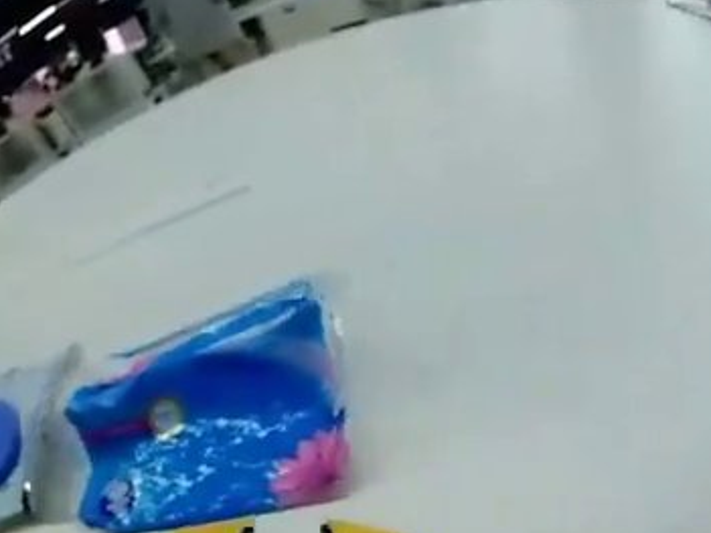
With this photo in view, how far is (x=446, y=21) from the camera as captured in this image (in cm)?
67.0

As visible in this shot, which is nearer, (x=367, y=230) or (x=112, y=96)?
(x=367, y=230)

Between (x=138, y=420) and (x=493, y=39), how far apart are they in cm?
60.4

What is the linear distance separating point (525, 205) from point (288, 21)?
2850 millimetres

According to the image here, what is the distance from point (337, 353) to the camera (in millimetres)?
191

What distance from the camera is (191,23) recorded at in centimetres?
206.7

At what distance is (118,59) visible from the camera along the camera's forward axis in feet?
6.220

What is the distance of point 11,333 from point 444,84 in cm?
49.0

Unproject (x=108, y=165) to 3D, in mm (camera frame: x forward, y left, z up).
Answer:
(582, 378, 172)

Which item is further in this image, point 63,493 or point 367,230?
point 367,230

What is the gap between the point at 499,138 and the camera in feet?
0.990

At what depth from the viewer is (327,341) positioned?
0.163 m

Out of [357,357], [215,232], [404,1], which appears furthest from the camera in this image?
[404,1]

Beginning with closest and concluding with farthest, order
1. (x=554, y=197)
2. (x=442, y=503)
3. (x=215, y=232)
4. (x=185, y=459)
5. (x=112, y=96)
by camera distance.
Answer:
(x=442, y=503), (x=185, y=459), (x=554, y=197), (x=215, y=232), (x=112, y=96)

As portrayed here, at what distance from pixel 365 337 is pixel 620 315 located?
120mm

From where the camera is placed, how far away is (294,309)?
0.166 metres

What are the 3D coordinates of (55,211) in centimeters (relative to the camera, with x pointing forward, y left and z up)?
(51.5, 43.1, 9.4)

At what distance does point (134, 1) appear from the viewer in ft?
7.389

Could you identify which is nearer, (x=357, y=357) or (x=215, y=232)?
(x=357, y=357)

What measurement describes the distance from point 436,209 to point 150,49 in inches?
114.50

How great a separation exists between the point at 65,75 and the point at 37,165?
658 mm

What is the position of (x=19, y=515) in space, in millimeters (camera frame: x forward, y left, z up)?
(139, 167, -125)

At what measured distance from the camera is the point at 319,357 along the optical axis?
163 millimetres
